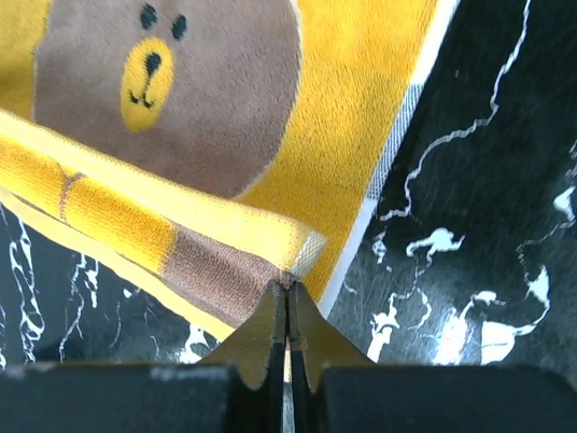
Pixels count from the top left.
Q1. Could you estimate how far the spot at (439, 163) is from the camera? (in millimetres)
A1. About 171 mm.

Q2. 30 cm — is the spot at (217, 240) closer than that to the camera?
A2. yep

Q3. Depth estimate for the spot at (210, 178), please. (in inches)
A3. Estimated at 8.0 in.

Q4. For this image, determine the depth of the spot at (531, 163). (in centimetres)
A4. It's roughly 15.7 cm from the lens.

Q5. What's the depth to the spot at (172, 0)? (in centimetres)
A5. The depth is 20.6 cm.

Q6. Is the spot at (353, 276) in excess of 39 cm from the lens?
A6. nope

